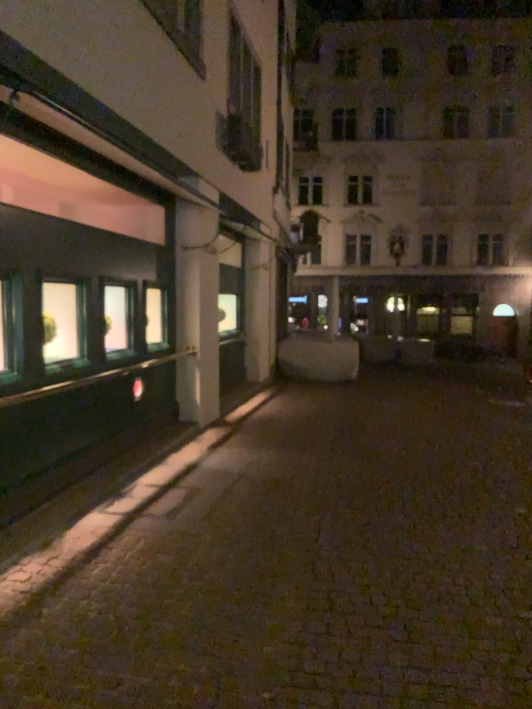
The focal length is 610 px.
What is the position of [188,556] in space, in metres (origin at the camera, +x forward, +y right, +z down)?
(3.75, -0.48, 1.24)

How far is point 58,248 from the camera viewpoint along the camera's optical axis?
15.3ft

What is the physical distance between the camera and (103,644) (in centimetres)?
280

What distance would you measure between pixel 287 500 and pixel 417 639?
198 cm

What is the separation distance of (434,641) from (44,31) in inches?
163

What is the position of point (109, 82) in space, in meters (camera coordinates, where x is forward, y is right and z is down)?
(4.61, -1.20, -2.08)

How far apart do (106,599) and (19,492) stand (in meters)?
1.36

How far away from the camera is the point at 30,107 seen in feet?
11.5

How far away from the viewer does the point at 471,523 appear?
178 inches

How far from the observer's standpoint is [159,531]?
4.09 metres

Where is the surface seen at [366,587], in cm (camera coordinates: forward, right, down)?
(345, 57, 131)

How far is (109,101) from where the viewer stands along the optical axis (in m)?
4.62

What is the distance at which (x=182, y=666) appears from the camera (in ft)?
8.77

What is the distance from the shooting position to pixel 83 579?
3398mm

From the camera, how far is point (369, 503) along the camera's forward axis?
4861 mm

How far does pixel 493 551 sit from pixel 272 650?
1.88 meters

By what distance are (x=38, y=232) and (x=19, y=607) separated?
253 centimetres

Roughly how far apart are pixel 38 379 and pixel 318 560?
2361mm
